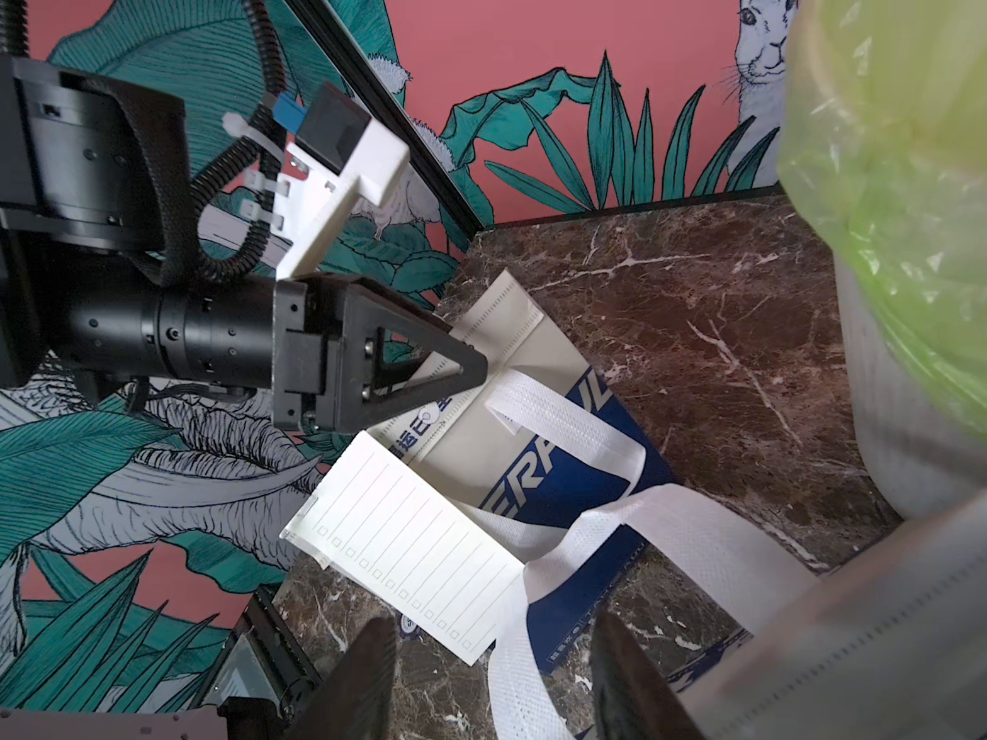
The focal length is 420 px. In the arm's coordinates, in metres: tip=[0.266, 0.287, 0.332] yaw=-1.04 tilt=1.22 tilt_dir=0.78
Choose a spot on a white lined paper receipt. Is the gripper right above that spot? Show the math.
White lined paper receipt: at (405, 556)
Going straight down, the gripper lands at: (736, 715)
Offset right in the picture ≈ -0.123 m
Offset up in the picture ≈ 0.064 m
Picture right, in the arm's axes = (cos(yaw), sin(yaw)) = (cos(-1.04), sin(-1.04)) = (0.506, -0.862)
Picture up, in the arm's axes = (-sin(yaw), cos(yaw)) = (0.862, 0.506)
Move = offset right · picture right + offset up · picture up = -0.123 · (0.506, -0.862) + 0.064 · (0.862, 0.506) = (-0.007, 0.138) m
Goal = tip + move = (0.266, 0.287) + (-0.007, 0.138) = (0.259, 0.425) m
Length of the move = √((-0.007)² + 0.138²) = 0.138 m
Lined up (within 0.02 m)? 0.138 ≥ 0.02, so no
